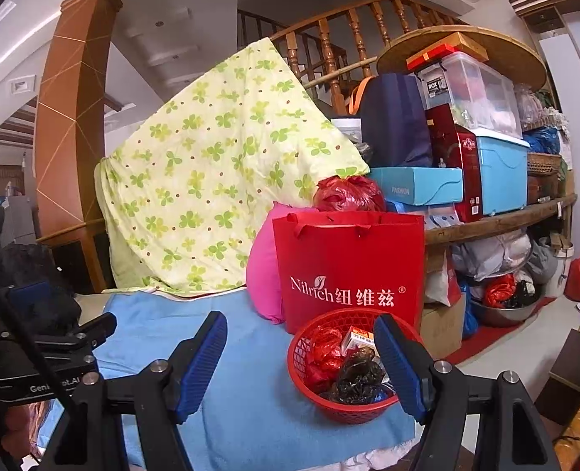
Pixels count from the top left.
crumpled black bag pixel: column 356, row 376
